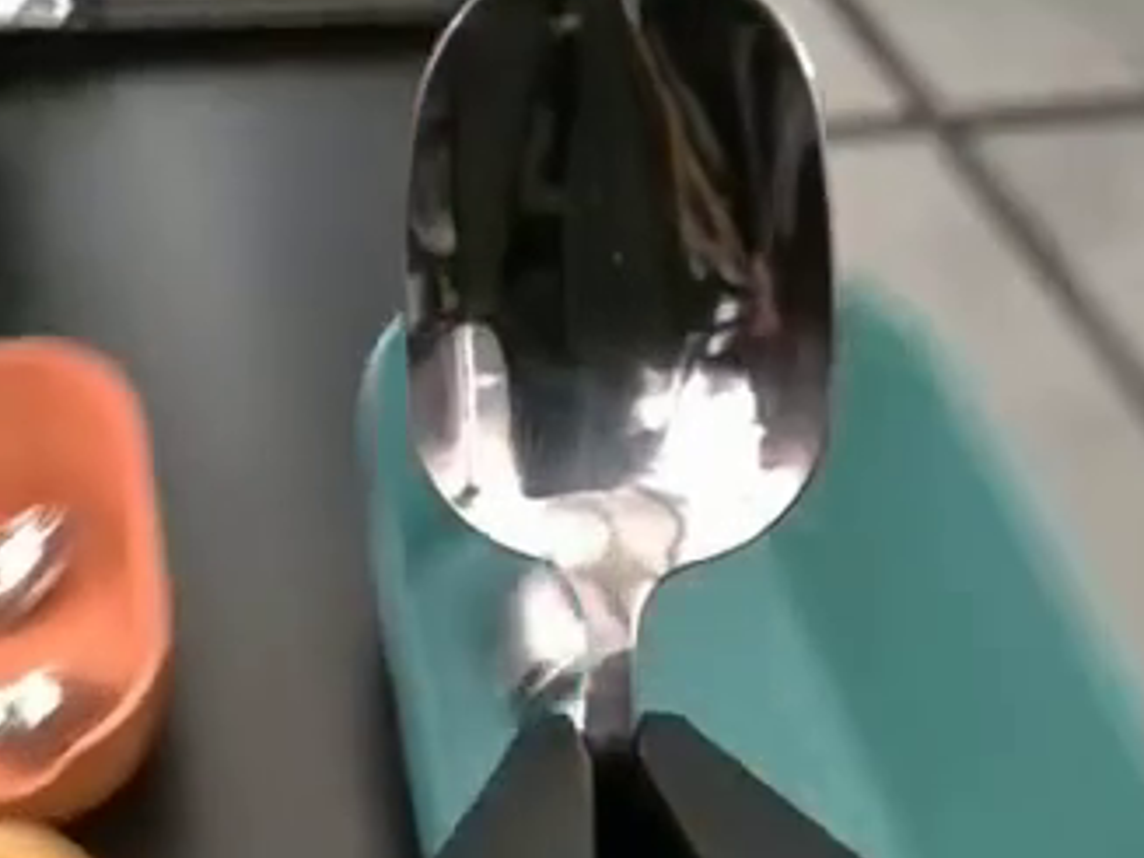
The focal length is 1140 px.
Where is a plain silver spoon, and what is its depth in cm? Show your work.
Pixel: (617, 288)
Endpoints: (407, 336), (830, 336)
Size in the image = 830 - 407 = 423 px
True size ≈ 3.7 cm
Depth = focal length · true size / size in the image = 1140 · 3.7 / 423 = 10.0 cm
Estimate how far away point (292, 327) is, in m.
0.494
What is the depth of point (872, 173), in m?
1.989
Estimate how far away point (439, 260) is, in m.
0.099
